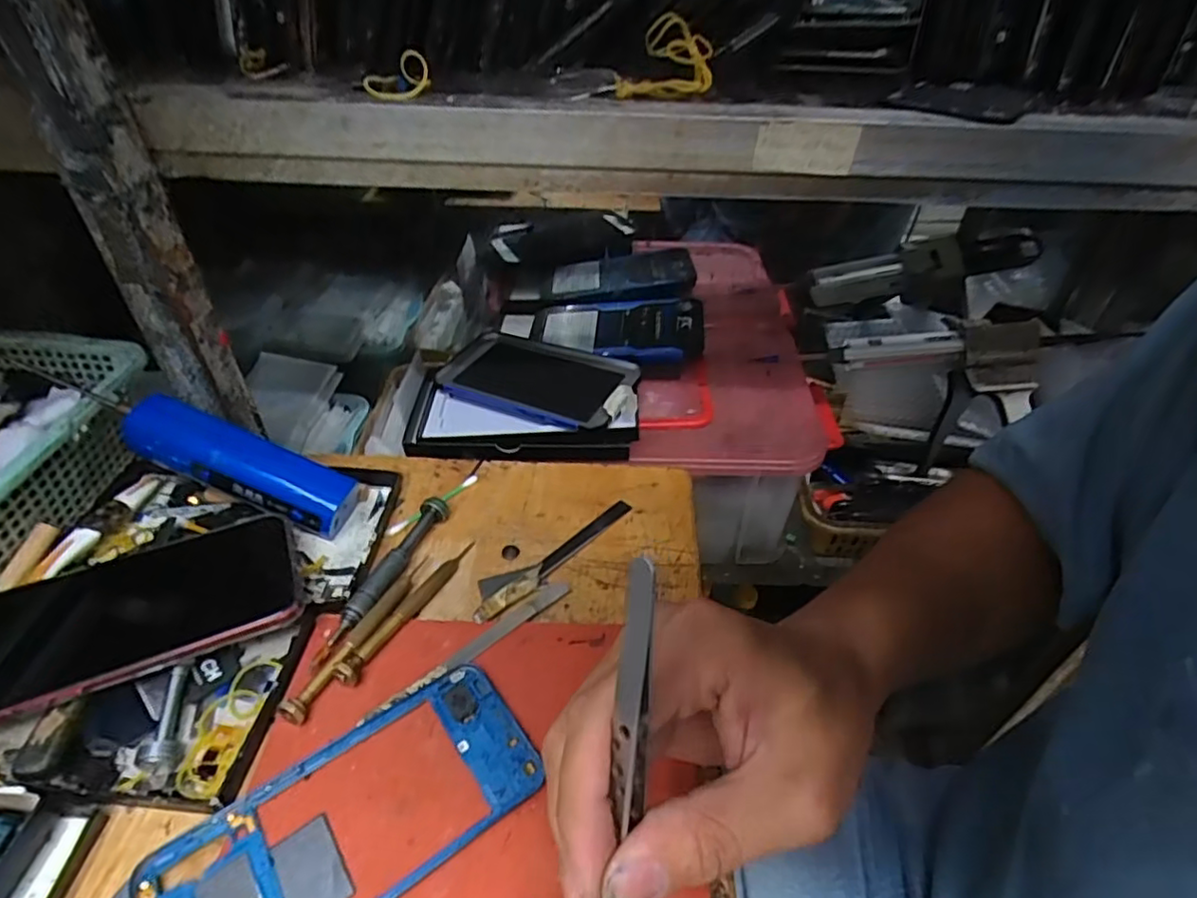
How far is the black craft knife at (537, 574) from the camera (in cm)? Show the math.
Edges: (481, 596), (631, 510)
Physical size parallel to the image plane ≈ 10.6 cm
Apparent size = √((631 − 481)² + (596 − 510)²) = 173 px
Focal length ≈ 630 px
Depth = focal length × physical size / apparent size = 630 × 10.6 / 173 = 38.6 cm
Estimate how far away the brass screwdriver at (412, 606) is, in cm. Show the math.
Edges: (470, 544), (343, 683)
Physical size parallel to the image plane ≈ 10.5 cm
Apparent size = √((470 − 343)² + (683 − 544)²) = 188 px
Depth = focal length × physical size / apparent size = 630 × 10.5 / 188 = 35.2 cm
